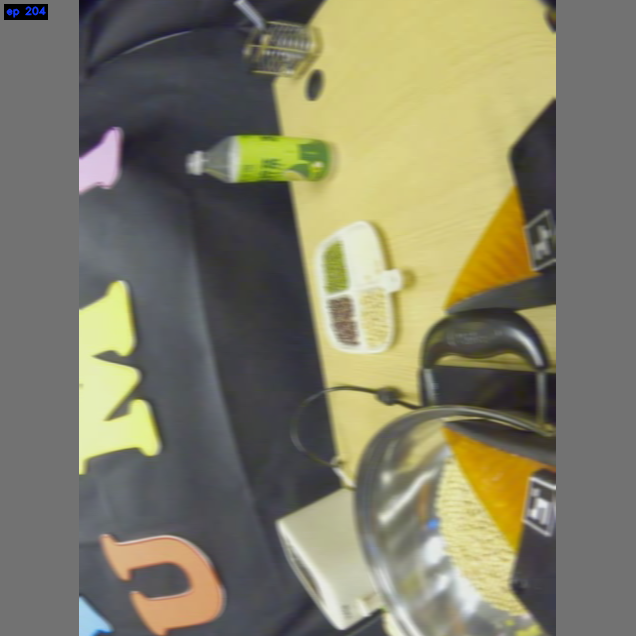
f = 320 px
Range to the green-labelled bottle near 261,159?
approximately 34.7 cm
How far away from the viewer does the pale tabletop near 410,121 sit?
approximately 26.6 cm
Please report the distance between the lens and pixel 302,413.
approximately 63.3 cm
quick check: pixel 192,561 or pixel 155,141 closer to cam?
pixel 192,561
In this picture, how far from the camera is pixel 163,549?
approximately 43.9 cm
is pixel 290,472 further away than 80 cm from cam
no
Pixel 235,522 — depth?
approximately 52.8 cm
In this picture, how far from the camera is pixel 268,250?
approximately 63.9 cm
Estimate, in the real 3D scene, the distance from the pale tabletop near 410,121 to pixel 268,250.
approximately 43.8 cm
